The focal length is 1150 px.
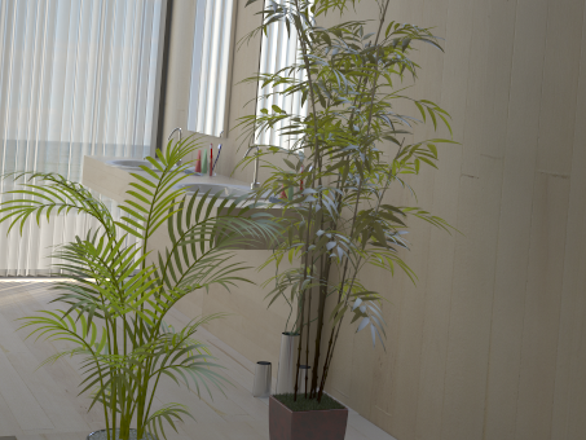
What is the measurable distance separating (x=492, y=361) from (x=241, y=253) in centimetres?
202

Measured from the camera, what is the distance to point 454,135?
4.07 metres

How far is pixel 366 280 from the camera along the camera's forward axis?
468 centimetres

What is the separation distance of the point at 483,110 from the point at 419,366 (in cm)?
100

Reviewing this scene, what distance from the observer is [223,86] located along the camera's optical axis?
6243mm

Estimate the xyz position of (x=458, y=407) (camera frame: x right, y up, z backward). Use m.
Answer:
(0.57, -0.64, -4.03)

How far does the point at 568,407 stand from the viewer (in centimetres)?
346

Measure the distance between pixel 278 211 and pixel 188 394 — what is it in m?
0.83

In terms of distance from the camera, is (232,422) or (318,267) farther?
(318,267)

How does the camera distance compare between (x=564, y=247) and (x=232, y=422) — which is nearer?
(x=564, y=247)

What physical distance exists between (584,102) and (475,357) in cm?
101

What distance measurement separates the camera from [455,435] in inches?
159

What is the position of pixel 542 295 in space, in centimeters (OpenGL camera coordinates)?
(78, -23, -358)

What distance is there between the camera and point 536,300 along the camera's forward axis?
3.61m

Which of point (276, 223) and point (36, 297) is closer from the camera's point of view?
point (276, 223)

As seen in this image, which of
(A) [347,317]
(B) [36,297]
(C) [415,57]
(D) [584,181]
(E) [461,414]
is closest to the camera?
(D) [584,181]

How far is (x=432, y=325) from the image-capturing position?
13.8 feet

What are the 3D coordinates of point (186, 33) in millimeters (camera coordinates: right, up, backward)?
(-646, 1137, -6933)

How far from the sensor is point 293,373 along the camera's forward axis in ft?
15.5

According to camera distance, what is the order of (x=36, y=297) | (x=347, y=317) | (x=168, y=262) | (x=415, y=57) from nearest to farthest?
1. (x=168, y=262)
2. (x=415, y=57)
3. (x=347, y=317)
4. (x=36, y=297)

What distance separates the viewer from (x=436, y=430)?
13.7ft

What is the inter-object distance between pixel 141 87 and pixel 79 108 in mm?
408

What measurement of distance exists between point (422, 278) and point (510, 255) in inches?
23.0
